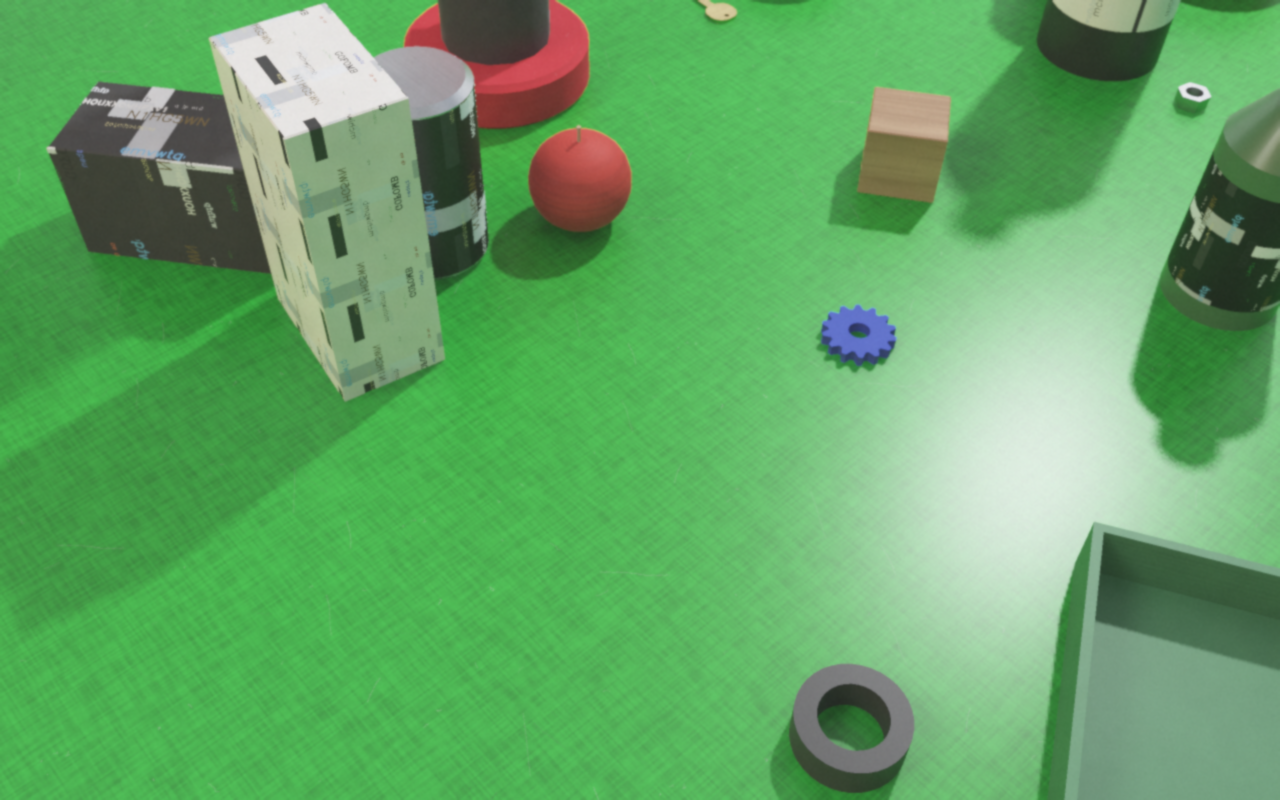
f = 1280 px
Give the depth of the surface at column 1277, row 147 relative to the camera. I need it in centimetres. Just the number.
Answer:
66.3
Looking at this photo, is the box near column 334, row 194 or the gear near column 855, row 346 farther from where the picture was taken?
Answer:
gear
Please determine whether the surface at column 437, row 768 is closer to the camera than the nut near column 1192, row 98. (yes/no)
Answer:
Yes
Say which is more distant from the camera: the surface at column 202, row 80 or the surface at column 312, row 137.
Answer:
surface at column 202, row 80
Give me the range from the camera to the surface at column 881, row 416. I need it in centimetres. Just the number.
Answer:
69.4
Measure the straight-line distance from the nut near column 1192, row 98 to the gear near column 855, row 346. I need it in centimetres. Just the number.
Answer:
35.4
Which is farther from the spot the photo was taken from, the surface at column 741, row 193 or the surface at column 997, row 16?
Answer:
surface at column 997, row 16
